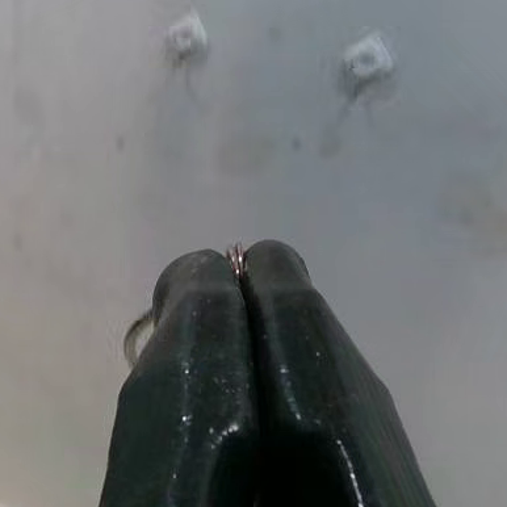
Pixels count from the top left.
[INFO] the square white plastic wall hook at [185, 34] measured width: 5 centimetres
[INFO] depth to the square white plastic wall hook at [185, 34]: 68 centimetres
